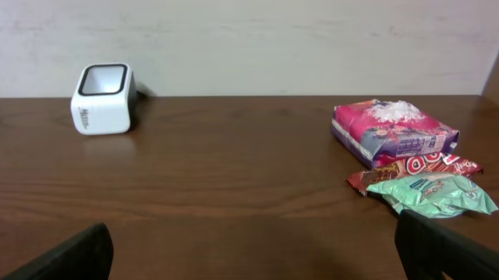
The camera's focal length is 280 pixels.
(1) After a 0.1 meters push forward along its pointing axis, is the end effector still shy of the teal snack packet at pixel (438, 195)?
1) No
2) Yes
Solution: 2) Yes
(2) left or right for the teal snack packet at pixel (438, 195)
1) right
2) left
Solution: 1) right
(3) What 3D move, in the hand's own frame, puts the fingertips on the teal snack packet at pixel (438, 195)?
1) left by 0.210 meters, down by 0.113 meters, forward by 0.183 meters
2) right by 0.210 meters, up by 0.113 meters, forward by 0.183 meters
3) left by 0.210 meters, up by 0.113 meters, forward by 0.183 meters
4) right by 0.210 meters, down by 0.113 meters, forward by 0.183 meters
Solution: 4) right by 0.210 meters, down by 0.113 meters, forward by 0.183 meters
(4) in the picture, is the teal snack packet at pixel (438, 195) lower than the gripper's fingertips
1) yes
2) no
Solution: 2) no
